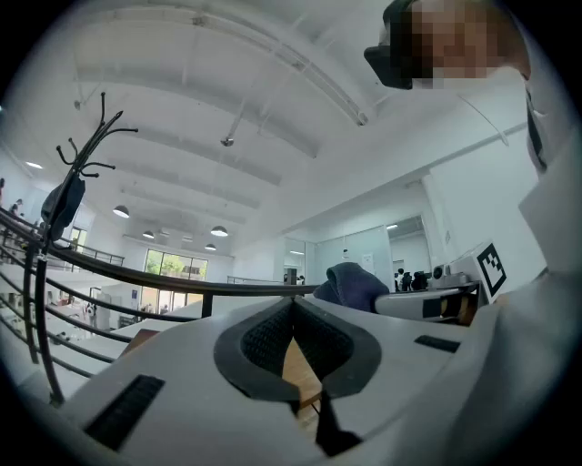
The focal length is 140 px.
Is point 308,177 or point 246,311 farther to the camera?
point 308,177

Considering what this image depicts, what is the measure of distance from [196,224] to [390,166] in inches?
311.42

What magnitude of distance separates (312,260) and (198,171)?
591.5 centimetres

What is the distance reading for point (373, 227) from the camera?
471.6 cm

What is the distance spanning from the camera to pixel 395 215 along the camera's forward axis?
4.067m

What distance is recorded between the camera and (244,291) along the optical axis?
3.179 ft

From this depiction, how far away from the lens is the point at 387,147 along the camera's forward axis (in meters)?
2.019

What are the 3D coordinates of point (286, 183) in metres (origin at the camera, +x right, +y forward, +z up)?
(-0.217, 4.704, 1.784)

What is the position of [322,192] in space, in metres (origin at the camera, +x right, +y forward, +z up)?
(0.725, 3.286, 1.020)

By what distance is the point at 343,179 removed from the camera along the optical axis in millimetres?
2798

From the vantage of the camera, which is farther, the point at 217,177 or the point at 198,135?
the point at 217,177

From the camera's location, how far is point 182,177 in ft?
13.320

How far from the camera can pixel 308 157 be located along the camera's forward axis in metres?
3.835

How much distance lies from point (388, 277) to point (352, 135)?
430.3 cm

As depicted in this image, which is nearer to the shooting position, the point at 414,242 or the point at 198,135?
the point at 198,135

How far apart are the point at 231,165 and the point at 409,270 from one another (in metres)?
7.044

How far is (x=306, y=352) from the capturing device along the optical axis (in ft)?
0.277

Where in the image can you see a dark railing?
(136, 272)
